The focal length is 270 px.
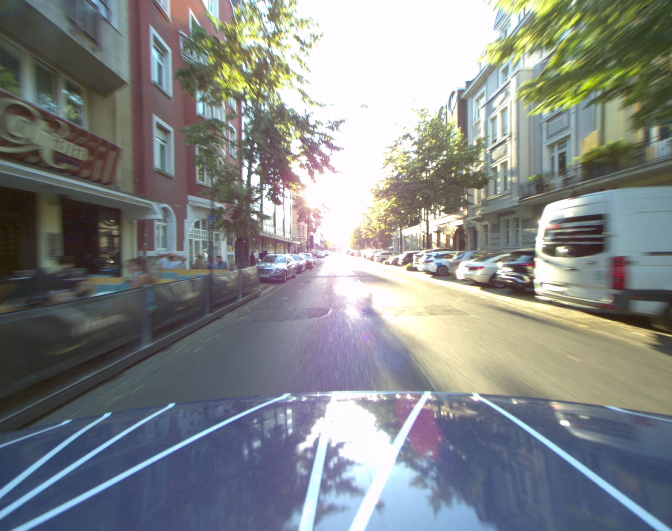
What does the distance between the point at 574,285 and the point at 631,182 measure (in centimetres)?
940

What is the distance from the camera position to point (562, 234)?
18.8ft

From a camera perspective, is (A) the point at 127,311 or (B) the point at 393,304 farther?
(B) the point at 393,304

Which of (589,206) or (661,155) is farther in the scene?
(661,155)

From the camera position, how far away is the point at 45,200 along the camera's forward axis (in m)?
6.99

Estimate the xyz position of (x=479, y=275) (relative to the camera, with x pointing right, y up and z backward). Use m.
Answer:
(5.68, -0.37, -10.80)

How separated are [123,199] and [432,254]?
51.6 ft

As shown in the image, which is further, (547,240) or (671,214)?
(547,240)

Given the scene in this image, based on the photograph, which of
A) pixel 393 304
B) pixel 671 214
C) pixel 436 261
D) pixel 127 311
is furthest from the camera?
pixel 436 261

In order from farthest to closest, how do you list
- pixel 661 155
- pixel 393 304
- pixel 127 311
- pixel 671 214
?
pixel 661 155, pixel 393 304, pixel 671 214, pixel 127 311

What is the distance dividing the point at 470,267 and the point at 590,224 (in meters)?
6.17

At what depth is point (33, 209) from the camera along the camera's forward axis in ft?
22.2

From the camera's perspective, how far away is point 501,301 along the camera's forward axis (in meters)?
8.87

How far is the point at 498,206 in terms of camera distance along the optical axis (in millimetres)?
18957

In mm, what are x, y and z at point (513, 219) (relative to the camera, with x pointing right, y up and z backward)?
(12369, 3213, -18823)

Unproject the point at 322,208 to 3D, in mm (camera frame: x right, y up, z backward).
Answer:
(-1677, 6920, -33053)

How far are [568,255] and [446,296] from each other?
494 cm

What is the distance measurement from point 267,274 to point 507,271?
1005 cm

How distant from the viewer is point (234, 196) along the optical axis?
28.5ft

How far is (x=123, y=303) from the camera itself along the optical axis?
166 inches

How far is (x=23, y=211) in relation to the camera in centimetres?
680

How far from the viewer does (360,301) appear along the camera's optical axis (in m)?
9.26

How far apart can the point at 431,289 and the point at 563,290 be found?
6.32m
